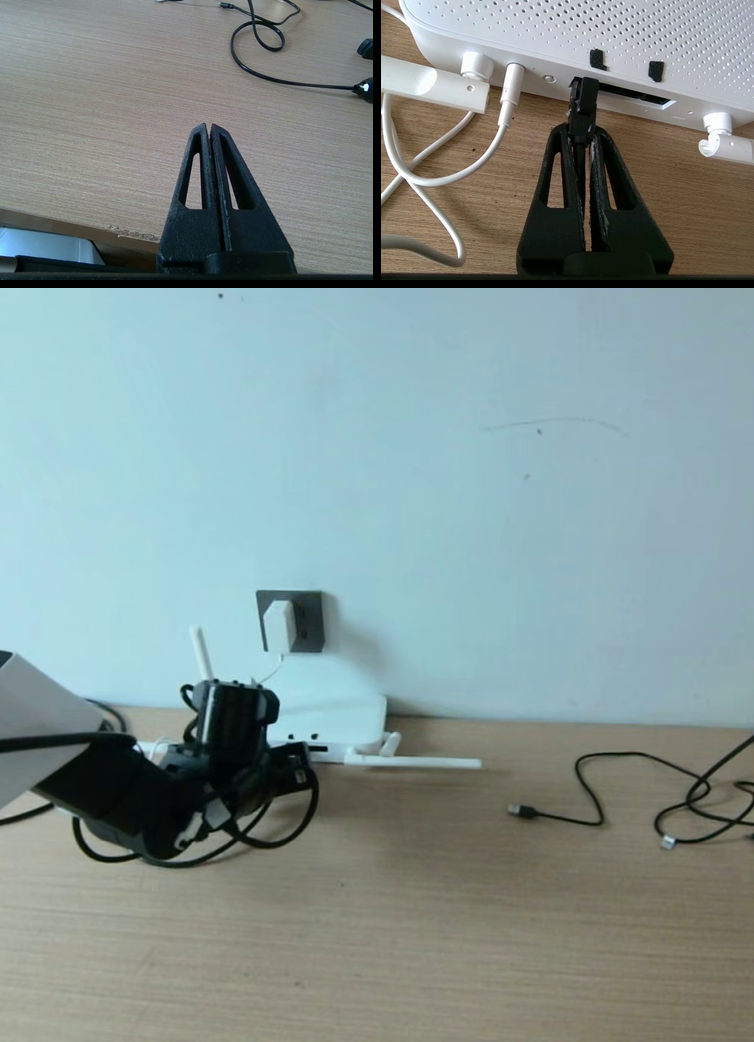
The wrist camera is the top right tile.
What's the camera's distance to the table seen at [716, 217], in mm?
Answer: 150 mm
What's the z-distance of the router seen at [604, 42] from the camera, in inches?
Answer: 4.4 in
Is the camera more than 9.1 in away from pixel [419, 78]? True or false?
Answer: false
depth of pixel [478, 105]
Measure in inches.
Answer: 4.0 in
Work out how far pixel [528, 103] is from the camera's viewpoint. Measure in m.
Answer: 0.136 m
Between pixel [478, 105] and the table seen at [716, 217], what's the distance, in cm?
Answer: 14.5 cm
